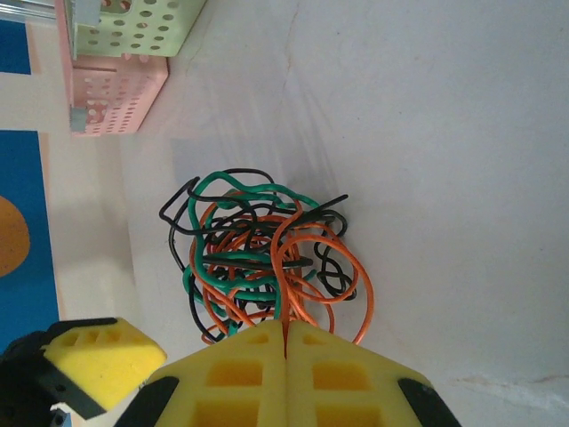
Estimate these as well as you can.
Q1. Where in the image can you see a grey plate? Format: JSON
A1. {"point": null}

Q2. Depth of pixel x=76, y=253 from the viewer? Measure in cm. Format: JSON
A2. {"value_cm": 68.0}

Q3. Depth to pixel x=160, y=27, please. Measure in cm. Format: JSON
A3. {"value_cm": 25.8}

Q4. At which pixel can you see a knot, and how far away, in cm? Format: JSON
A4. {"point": [267, 258], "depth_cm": 13.4}

